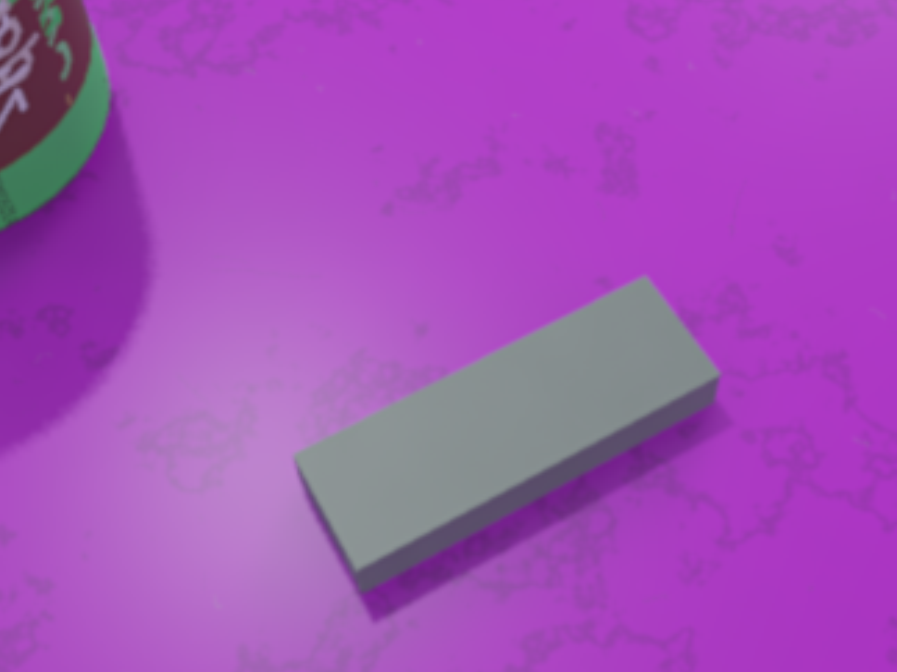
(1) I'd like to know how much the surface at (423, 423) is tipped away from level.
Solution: 0°
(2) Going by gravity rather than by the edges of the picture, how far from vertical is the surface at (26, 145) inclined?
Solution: 0°
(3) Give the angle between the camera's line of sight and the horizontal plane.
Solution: 59°
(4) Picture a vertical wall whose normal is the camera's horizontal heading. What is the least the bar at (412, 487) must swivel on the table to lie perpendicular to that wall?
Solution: 65°
